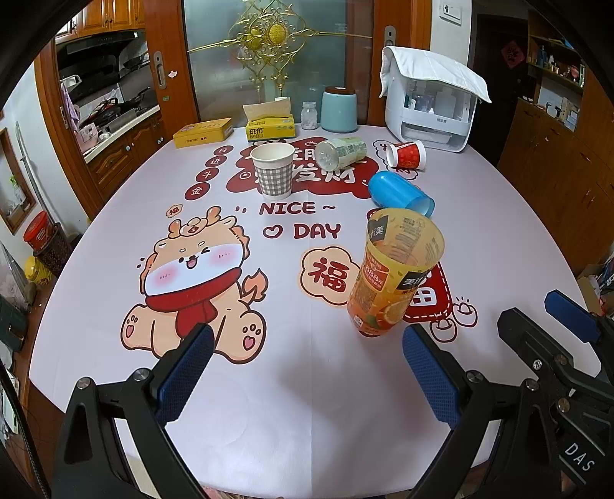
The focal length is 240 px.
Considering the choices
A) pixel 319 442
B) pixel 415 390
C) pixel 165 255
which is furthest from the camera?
pixel 165 255

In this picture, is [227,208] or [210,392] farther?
[227,208]

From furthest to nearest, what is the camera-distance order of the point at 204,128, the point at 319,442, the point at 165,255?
the point at 204,128, the point at 165,255, the point at 319,442

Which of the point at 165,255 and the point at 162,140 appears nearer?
the point at 165,255

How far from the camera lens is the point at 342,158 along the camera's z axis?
1.412 ft

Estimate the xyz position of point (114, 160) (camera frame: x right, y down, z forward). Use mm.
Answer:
(-1234, -647, 1052)

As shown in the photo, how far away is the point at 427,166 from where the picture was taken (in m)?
0.50

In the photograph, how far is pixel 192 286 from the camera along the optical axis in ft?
0.95

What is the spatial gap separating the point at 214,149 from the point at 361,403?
0.66 metres

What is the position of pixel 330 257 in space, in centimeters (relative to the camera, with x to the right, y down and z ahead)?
(3.4, -0.4, 31.8)

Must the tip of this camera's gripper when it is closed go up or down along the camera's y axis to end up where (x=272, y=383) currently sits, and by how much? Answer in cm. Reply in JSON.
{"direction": "down", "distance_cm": 8.8}

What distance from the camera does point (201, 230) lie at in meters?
0.36

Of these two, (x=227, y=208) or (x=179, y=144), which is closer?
(x=227, y=208)

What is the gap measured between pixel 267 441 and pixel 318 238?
26.9 cm

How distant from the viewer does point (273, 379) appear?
0.709 ft

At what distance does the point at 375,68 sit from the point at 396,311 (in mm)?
751

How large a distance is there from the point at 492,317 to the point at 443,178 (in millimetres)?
358

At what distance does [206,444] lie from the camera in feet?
0.55

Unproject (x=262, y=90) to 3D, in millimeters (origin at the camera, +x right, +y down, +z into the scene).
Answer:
(-144, -572, 635)

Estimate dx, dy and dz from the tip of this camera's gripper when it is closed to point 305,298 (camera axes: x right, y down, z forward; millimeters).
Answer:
(0, 10, 147)

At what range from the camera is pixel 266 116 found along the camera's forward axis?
1.864ft

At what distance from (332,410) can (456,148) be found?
769 millimetres

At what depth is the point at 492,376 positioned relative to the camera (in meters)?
0.19

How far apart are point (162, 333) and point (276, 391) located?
0.517 ft

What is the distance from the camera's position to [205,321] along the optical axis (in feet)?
0.84

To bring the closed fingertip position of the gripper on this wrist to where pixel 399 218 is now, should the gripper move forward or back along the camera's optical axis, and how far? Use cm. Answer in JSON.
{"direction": "forward", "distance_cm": 6.2}

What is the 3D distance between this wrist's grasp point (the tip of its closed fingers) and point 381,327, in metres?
0.13
